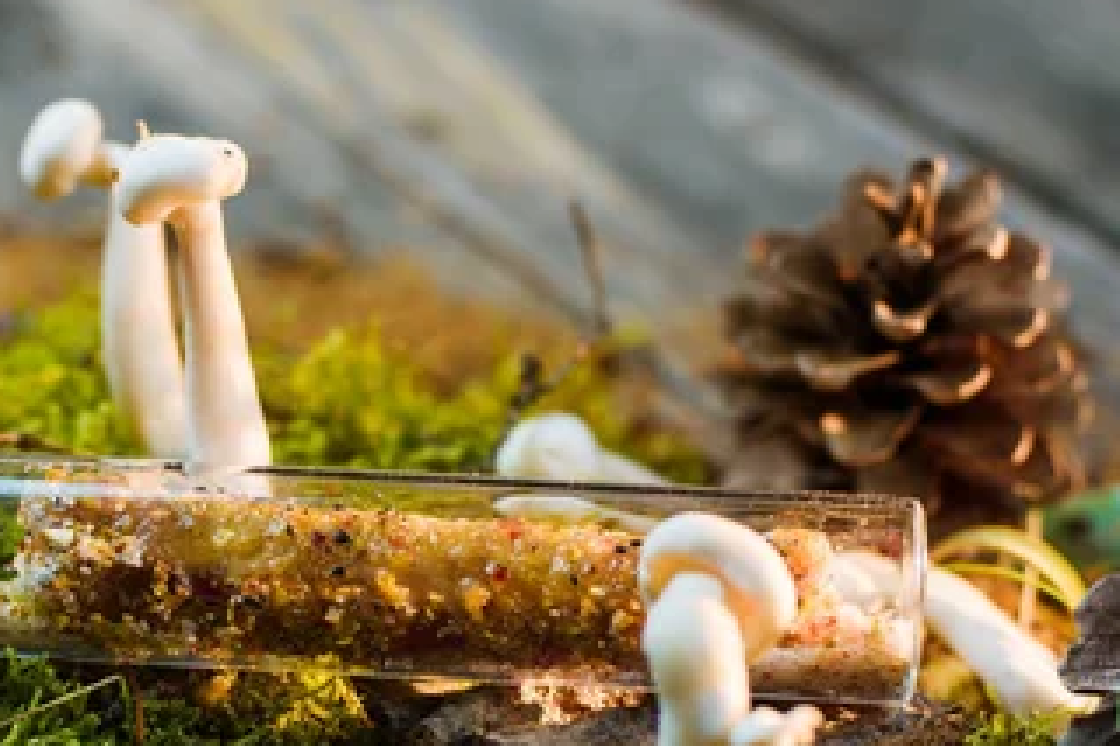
Q1. What's the camera depth reading for the mushroom cap at (729,565)? Report lengths in mm.
A1. approximately 296 mm

Q2. Under 200 mm from the camera, the white mushroom at (722,733)? True or false?
A2. false

Q3. What is the Euclidean distance between the spot at pixel (694,103) and the pine cone at (911,348)? Report lengths in mm.
A3. approximately 126 mm

Q4. Need depth of the glass test tube at (222,562) from the camera. Report lengths in mm.
A4. approximately 341 mm

Q5. From the camera's viewpoint, is the pine cone at (911,348) closer in than the piece of bark at (596,740)? True or false?
A5. false

